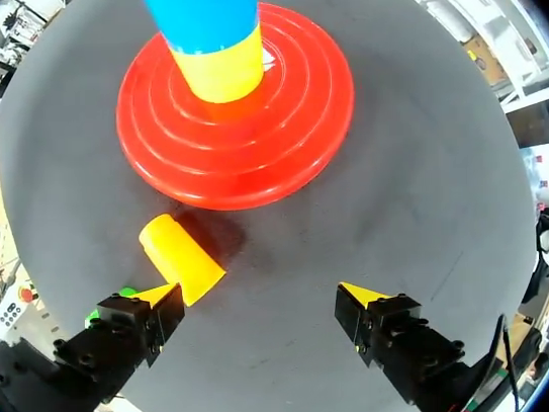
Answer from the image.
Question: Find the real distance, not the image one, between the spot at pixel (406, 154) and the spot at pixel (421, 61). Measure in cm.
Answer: About 11.9 cm apart.

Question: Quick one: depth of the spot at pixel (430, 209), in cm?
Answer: It's 14.4 cm away.

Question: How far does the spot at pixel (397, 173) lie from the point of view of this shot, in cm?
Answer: It's 14.2 cm away.

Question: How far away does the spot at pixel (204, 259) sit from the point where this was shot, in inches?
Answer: I'd estimate 4.7 in.

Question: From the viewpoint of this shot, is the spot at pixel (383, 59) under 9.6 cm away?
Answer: no

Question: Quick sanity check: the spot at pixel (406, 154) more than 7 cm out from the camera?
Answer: yes

